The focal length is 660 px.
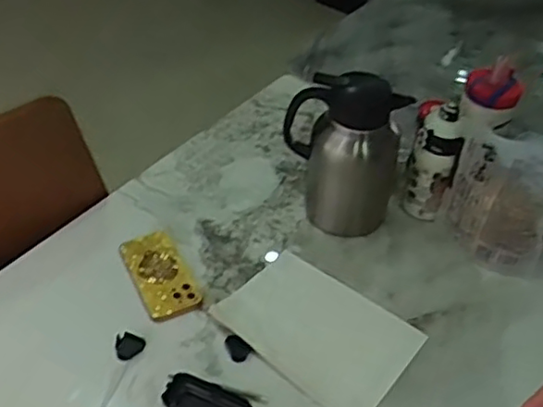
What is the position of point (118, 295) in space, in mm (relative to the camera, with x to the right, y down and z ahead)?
(-227, 137, 986)

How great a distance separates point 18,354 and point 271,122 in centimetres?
68.6

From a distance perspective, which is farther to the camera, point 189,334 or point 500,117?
point 500,117

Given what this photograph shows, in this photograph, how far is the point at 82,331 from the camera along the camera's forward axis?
3.037 ft

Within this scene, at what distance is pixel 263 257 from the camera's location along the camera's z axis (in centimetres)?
105.6

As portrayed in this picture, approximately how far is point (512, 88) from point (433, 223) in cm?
25.7

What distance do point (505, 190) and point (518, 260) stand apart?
0.128 m

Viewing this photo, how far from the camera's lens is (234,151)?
129.7 cm

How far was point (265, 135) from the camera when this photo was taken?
1327mm

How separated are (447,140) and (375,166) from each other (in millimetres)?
135

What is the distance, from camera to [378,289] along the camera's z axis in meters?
1.044

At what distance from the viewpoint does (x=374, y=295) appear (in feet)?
3.389

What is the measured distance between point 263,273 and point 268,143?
0.388 m

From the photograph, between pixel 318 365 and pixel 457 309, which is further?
pixel 457 309

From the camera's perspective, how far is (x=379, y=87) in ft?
3.429

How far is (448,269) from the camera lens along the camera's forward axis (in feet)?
3.492

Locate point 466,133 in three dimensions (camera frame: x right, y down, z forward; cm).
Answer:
(31.6, -11.3, 106.7)

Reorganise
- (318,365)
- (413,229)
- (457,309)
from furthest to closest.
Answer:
(413,229) → (457,309) → (318,365)

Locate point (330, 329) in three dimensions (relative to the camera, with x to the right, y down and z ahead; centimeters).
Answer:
(8.6, 18.4, 96.0)

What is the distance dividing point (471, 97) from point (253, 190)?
40.5 cm

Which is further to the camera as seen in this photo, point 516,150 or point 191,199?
point 191,199

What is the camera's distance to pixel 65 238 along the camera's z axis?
106.9cm

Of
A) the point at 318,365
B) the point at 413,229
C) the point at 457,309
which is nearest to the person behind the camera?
the point at 318,365
